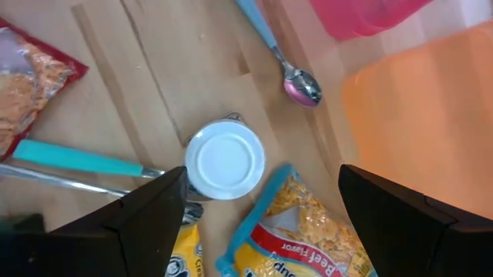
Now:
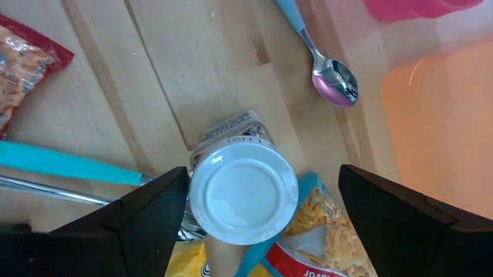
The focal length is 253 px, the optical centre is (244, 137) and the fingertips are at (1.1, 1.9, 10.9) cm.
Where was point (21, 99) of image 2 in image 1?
[45, 104]
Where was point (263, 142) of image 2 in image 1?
[242, 124]
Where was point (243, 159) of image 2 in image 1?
[225, 134]
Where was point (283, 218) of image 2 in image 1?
[254, 178]
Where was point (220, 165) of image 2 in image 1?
[208, 138]
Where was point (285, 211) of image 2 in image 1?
[255, 172]
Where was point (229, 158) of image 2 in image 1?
[214, 133]
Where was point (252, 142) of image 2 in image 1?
[233, 122]
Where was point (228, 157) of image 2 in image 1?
[214, 132]
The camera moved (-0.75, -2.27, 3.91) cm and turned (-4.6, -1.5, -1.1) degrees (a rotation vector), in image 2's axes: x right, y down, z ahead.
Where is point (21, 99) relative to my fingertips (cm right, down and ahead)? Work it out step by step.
Match in image 1: (45, 104)
Lens distortion: small
With the camera's turn undone = (45, 104) rotated by (4.6, 1.5, 1.1) degrees = (54, 80)
Parallax in x = 54 - 21 = 33 px
Pixels from centre = 54 - 244 = -190 px
Depth = (focal length · move right - pixels from centre · move ahead) / parallax = (253 · (-0.75) - (-190) · 3.91) / 33 = (-189.75 - (-742.9)) / 33 = 553.15 / 33 = 16.8 cm
Right of the camera ≈ -15.1 cm
Down from the camera ≈ -2.5 cm
From the fingertips = (right, down, depth) - fingertips = (-15.1, -2.5, 16.8) - (1.1, 1.9, 10.9) = (-16.2, -4.4, 5.9) cm
Between the fingers? no
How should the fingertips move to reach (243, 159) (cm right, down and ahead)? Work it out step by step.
Match in image 1: (225, 134)
Lens distortion: small
With the camera's turn undone = (225, 134) rotated by (4.6, 1.5, 1.1) degrees = (232, 113)
Parallax in y = 113 - 159 = -46 px
Pixels from centre = 113 - 137 = -24 px
Depth = (focal length · move down - pixels from centre · move ahead) / parallax = (253 · (-2.27) - (-24) · 3.91) / (-46) = (-574.31 - (-93.84)) / (-46) = -480.47 / (-46) = 10.4 cm
Right of the camera = (x - centre x) · depth / focal length = (243 - 244) · 10.4 / 253 = 0.0 cm
Down from the camera = (y - centre y) · depth / focal length = (159 - 137) · 10.4 / 253 = 0.9 cm
From the fingertips = (right, down, depth) - fingertips = (0.0, 0.9, 10.4) - (1.1, 1.9, 10.9) = (-1.1, -1.0, -0.5) cm
Between the fingers? maybe
